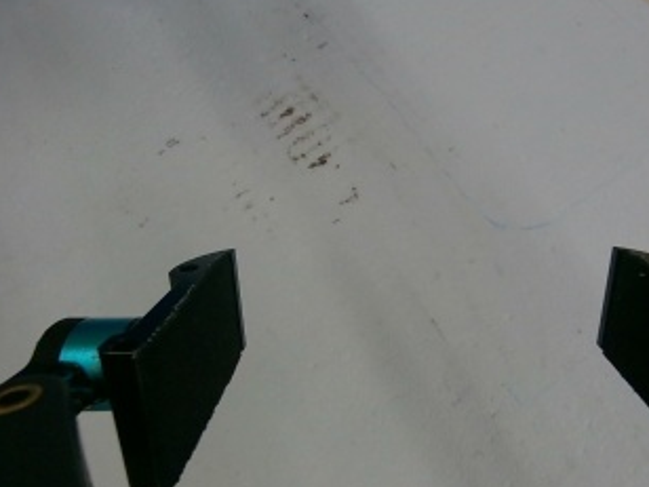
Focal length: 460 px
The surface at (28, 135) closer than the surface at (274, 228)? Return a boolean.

False

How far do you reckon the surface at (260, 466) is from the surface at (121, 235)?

A straight line from the surface at (260, 466) to the surface at (121, 235) would be 0.164 m long.

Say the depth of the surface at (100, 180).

The surface at (100, 180) lies at roughly 0.317 m from the camera.

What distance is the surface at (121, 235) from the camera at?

The camera is separated from the surface at (121, 235) by 0.300 m.

